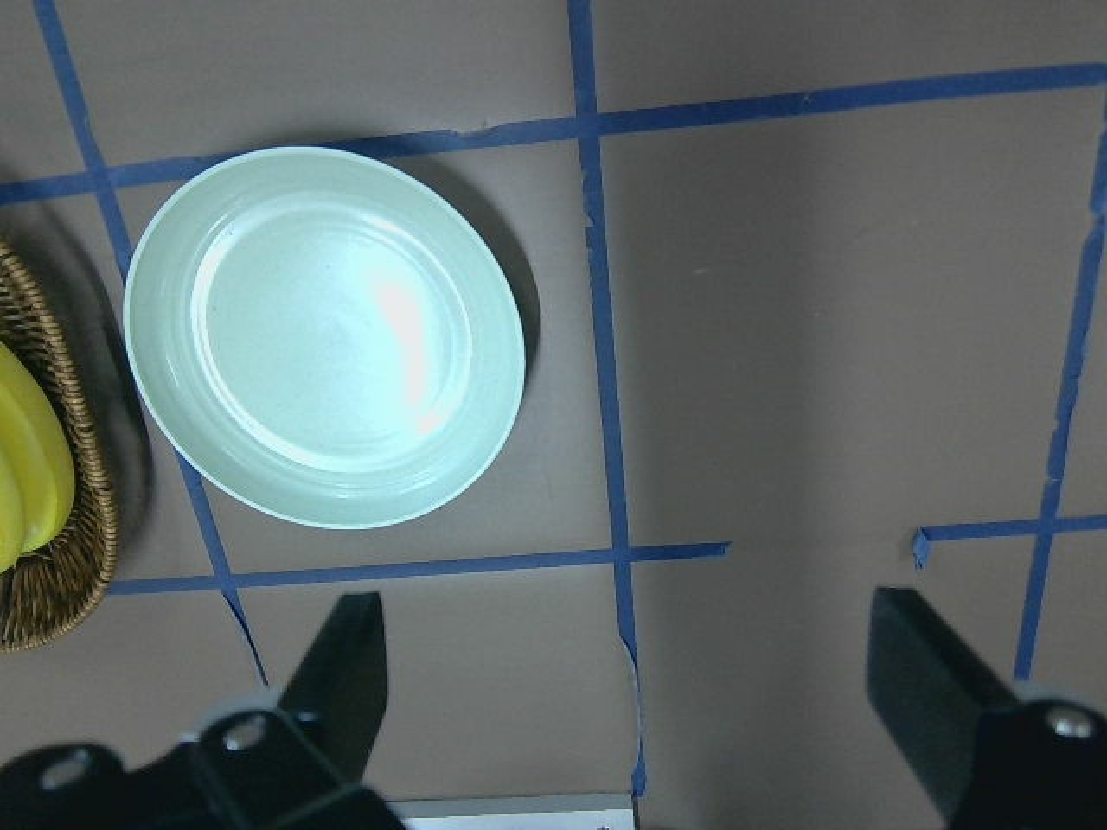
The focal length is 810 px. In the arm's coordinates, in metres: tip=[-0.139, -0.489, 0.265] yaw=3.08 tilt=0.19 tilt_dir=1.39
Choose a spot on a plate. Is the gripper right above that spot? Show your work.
Plate: at (324, 336)
Where the gripper would land: (611, 288)
Gap right in the image ≈ -0.146 m
Gap up in the image ≈ -0.021 m
Image right, in the arm's axes = (cos(yaw), sin(yaw)) = (cos(3.08), sin(3.08)) = (-0.998, 0.062)
Image up, in the arm's axes = (-sin(yaw), cos(yaw)) = (-0.062, -0.998)
Move = gap right × image right + gap up × image up = -0.146 × (-0.998, 0.062) + (-0.021) × (-0.062, -0.998) = (0.147, 0.012) m
Goal = tip + move = (-0.139, -0.489) + (0.147, 0.012) = (0.008, -0.477) m
Distance to move = √(0.147² + 0.012²) = 0.147 m
Lined up (within 0.02 m)? 0.147 ≥ 0.02, so no
